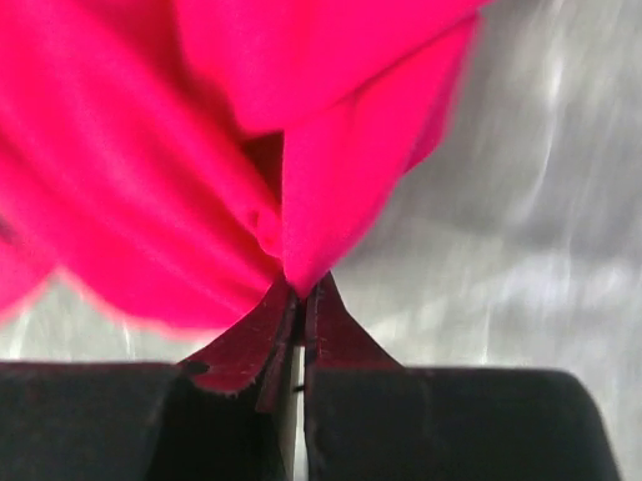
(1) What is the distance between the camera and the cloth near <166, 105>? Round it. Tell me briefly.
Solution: The distance between the lens and the cloth near <166, 105> is 16 cm.
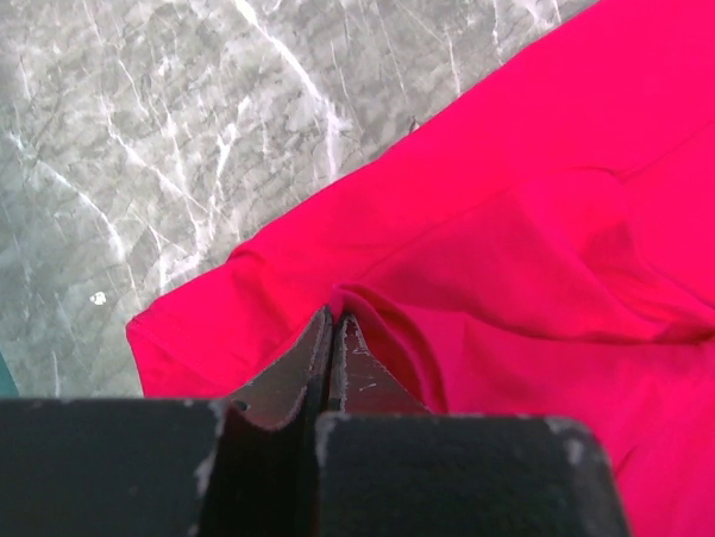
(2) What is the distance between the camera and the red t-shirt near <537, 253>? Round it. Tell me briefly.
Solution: The distance between the lens and the red t-shirt near <537, 253> is 22 cm.
